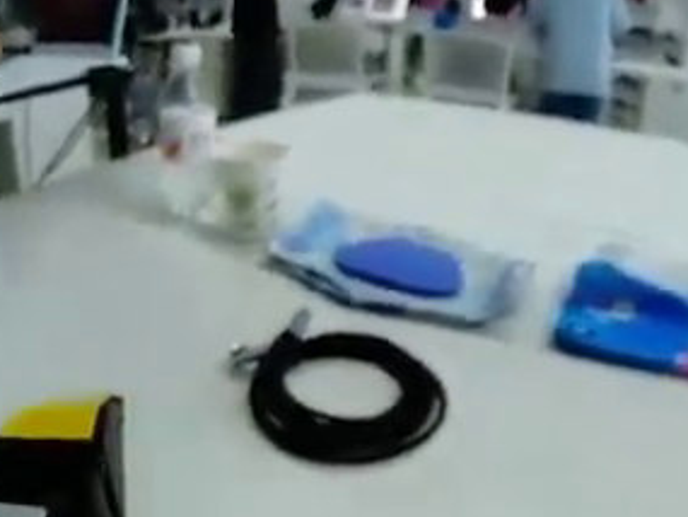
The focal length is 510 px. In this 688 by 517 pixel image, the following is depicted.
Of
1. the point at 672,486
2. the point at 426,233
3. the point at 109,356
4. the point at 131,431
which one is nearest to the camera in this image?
the point at 672,486

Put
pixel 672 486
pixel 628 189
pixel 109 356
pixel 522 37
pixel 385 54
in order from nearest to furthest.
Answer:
pixel 672 486 < pixel 109 356 < pixel 628 189 < pixel 522 37 < pixel 385 54

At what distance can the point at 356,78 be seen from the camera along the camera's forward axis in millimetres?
2850

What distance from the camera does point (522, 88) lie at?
101.18 inches

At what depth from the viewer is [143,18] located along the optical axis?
4.671 m

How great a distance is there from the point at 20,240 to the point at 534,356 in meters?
0.497

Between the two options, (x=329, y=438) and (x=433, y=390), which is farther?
(x=433, y=390)

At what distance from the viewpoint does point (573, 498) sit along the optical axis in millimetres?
219

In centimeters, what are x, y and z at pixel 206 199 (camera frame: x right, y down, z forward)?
(-14.6, -5.9, 52.5)

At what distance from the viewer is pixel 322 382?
0.310m

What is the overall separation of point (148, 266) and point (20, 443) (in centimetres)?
37.1

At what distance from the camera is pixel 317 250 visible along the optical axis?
0.447 m

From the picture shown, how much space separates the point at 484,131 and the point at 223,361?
2.417 feet

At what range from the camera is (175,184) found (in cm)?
50.8

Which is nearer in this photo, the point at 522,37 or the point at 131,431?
the point at 131,431

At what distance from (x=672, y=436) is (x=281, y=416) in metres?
0.225

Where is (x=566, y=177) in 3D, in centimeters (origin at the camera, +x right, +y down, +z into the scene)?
(31.0, -10.8, 66.1)

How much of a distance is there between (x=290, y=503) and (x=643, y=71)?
3258mm

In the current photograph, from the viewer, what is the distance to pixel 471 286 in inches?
15.58

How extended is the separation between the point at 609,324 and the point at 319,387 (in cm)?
20.7

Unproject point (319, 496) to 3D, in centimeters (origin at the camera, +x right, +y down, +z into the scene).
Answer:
(-1.5, 11.8, 23.3)

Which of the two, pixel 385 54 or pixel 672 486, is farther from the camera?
pixel 385 54

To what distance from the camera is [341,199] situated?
583 millimetres
